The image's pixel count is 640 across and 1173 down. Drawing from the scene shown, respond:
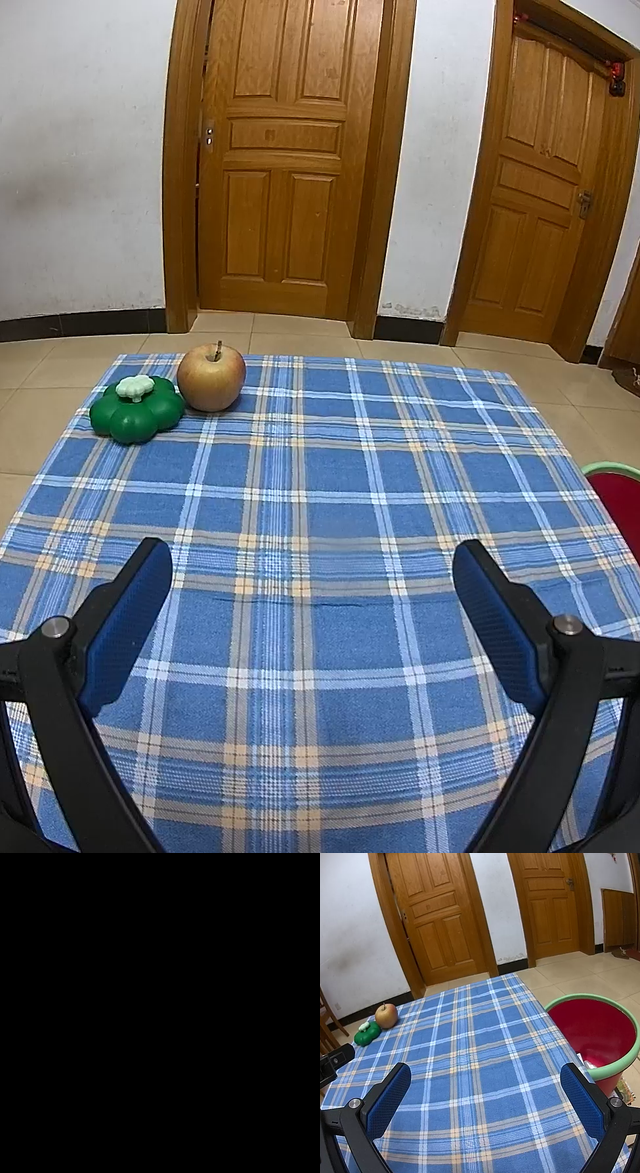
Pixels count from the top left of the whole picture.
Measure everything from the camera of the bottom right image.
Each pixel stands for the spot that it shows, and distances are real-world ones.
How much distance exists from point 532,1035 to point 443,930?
187.2 cm

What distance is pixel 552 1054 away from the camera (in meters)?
0.268

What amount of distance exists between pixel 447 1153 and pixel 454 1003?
38.0 centimetres

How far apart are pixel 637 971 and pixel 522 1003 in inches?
77.12

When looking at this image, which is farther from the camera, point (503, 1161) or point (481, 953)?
point (481, 953)

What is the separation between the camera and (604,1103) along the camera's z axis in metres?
0.060

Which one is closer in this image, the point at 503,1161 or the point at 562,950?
the point at 503,1161

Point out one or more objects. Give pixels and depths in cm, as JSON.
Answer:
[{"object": "apple", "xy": [386, 1015], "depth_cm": 44.4}, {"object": "blue plaid cloth", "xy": [480, 1060], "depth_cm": 29.7}, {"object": "pale knob", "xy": [364, 1026], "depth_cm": 43.5}]

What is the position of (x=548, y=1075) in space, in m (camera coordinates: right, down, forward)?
(0.099, 0.091, 0.238)

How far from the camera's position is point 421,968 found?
2.085 metres

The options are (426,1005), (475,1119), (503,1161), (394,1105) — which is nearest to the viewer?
(394,1105)

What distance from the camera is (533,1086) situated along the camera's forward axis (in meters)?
0.230

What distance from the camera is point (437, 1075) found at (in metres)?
0.291

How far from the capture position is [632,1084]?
581mm

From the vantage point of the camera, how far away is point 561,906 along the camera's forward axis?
5.814ft

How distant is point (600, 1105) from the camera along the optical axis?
0.192 feet

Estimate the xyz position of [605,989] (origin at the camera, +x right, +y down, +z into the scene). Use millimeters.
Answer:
(1082, -202, 1277)

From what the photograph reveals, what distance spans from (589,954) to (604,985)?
0.859 metres
